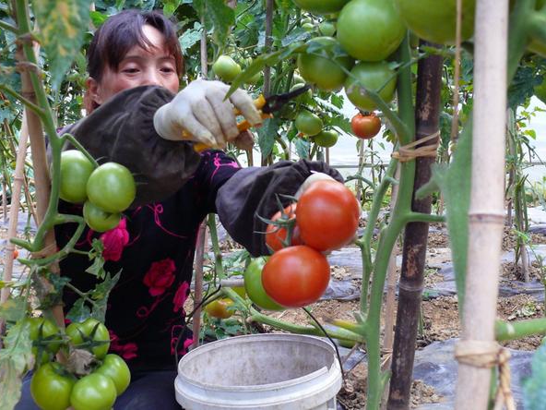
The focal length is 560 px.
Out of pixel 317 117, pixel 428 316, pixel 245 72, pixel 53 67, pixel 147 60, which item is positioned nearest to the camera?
pixel 53 67

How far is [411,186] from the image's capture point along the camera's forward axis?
524mm

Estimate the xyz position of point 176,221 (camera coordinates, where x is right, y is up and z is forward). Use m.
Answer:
(-0.21, -0.04, 1.24)

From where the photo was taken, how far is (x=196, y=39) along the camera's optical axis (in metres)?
1.52

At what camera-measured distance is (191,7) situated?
1774 mm

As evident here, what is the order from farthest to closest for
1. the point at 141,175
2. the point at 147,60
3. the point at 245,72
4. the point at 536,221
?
the point at 536,221 > the point at 147,60 > the point at 141,175 > the point at 245,72

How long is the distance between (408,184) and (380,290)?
0.11m

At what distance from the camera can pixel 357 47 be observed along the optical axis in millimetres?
487

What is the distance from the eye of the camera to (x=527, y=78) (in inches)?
25.5

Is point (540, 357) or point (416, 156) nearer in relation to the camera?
point (540, 357)

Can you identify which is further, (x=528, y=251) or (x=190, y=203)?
(x=528, y=251)

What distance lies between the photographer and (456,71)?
34 centimetres

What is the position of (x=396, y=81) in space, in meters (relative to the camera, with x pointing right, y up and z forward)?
(0.11, 0.11, 0.52)

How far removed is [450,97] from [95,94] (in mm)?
1208

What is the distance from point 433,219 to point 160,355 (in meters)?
0.91

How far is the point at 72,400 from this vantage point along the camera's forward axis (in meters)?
0.68

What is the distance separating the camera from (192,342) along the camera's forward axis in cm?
140

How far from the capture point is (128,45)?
108 centimetres

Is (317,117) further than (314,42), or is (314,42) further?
(317,117)

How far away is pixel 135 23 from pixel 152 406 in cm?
75

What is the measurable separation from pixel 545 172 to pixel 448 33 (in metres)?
7.38

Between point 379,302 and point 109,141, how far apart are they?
0.43m

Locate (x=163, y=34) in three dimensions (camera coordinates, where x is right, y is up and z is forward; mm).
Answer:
(-223, 348, 1146)
